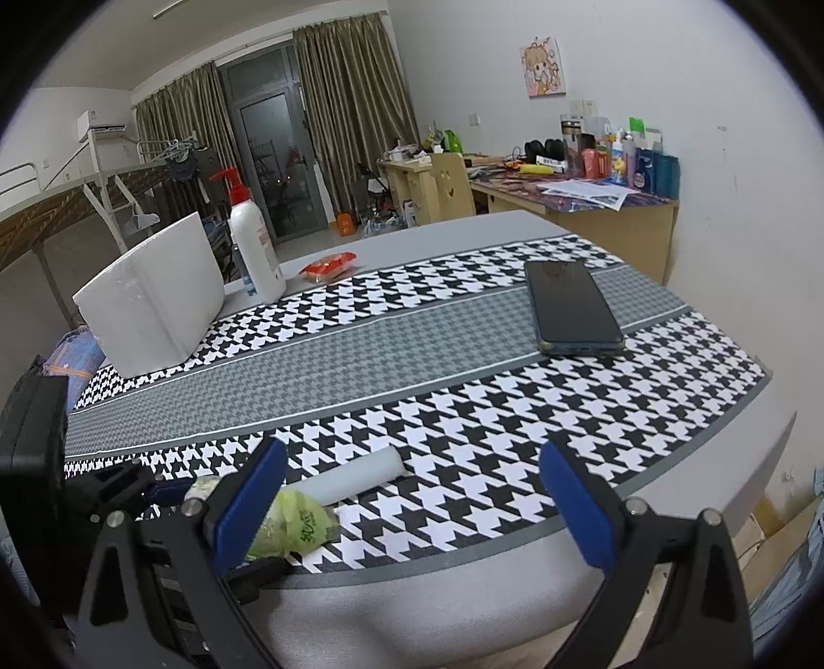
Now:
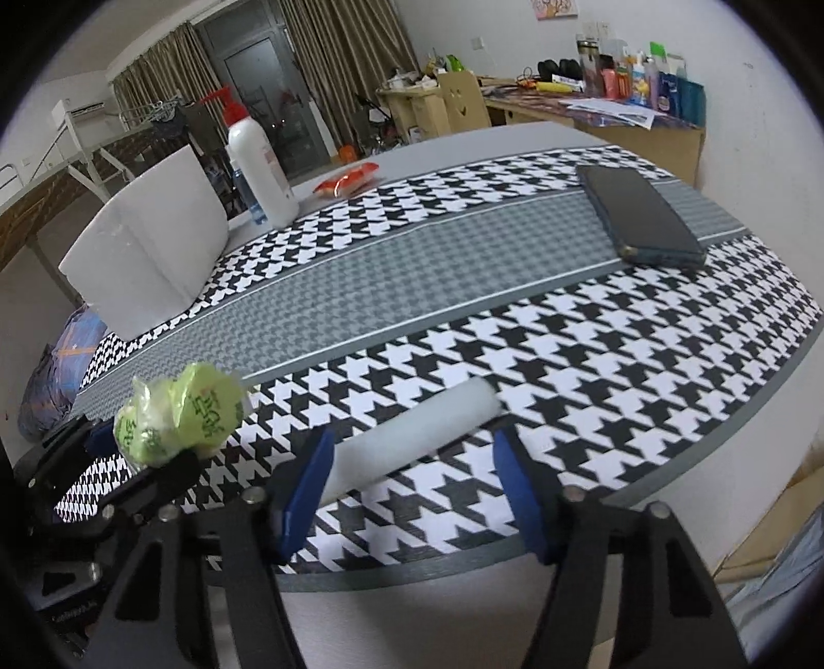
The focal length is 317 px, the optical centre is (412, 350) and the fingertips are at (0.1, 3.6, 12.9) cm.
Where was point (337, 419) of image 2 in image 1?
[291, 468]
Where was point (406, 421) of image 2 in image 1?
[336, 473]
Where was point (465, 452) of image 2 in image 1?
[378, 499]
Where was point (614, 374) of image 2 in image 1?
[506, 450]
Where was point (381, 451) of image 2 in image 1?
[316, 492]
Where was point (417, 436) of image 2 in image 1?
[343, 484]
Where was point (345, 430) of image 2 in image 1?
[296, 477]
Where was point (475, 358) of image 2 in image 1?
[396, 433]
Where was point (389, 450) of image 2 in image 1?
[322, 492]
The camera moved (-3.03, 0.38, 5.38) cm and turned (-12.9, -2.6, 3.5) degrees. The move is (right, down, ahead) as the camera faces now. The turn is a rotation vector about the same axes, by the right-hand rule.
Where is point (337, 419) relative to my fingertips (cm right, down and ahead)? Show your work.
Match in image 1: (291, 468)
Lens distortion: too large to triangulate
Depth by eye ≈ 15.4 cm
Right of the camera ≈ -3.8 cm
Down from the camera ≈ 3.5 cm
Offset = (right, down, depth) - fingertips = (-3.8, 3.5, 15.4) - (0.1, 3.6, 12.9) = (-3.9, -0.1, 2.5) cm
Would the fingertips close on that exact spot? no
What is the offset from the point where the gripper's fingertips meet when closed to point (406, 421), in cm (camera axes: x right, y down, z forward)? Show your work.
Match in image 1: (336, 473)
Lens distortion: too large to triangulate
Depth by eye ≈ 13.2 cm
Right of the camera = (x - centre x) × depth / focal length = (406 - 412) × 13.2 / 317 = -0.2 cm
Down from the camera = (y - centre y) × depth / focal length = (421 - 350) × 13.2 / 317 = 3.0 cm
Offset = (right, down, depth) - fingertips = (-0.2, 3.0, 13.2) - (0.1, 3.6, 12.9) = (-0.3, -0.6, 0.3) cm
Would the fingertips close on that exact spot? yes
